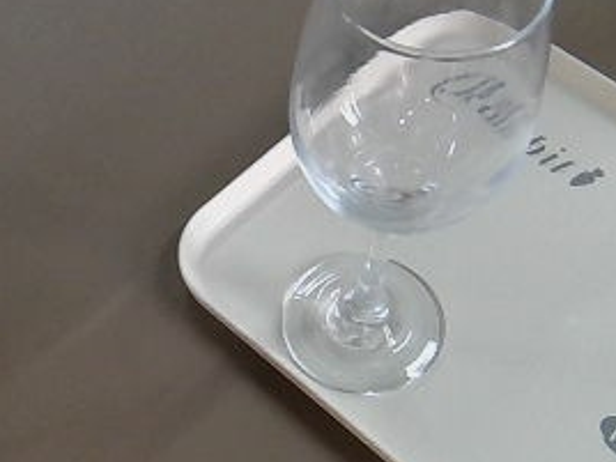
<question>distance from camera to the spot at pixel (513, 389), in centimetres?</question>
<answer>Approximately 45.8 cm.</answer>
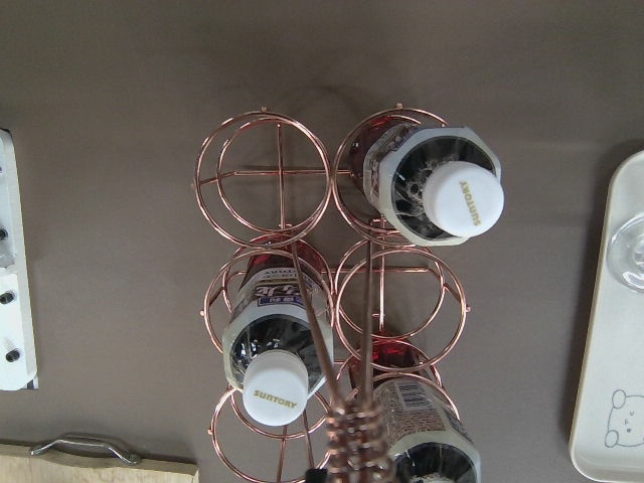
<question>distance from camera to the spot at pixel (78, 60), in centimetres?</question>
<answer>Approximately 40.4 cm.</answer>
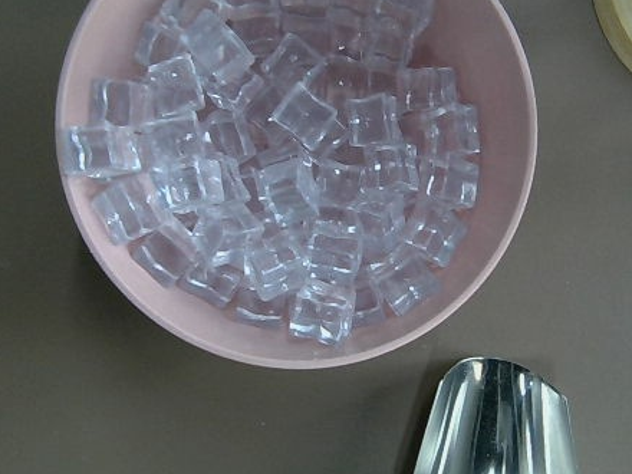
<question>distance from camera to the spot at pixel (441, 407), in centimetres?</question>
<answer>Approximately 34.8 cm.</answer>
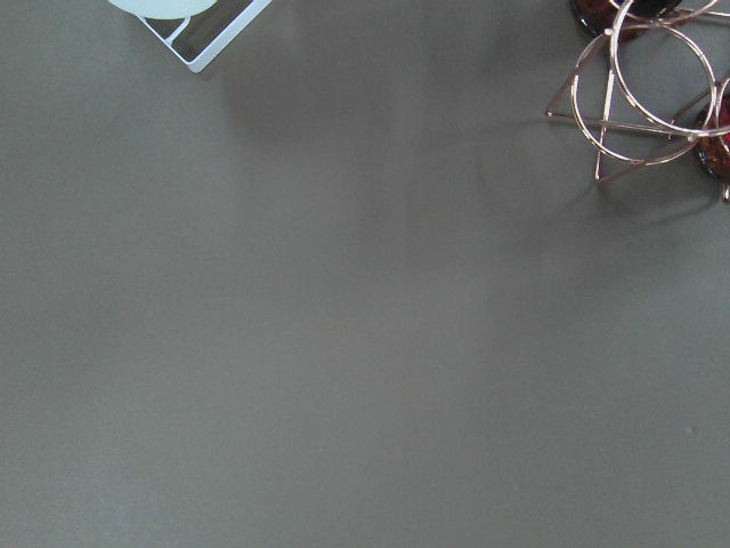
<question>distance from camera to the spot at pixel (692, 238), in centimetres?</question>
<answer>Approximately 37.2 cm.</answer>
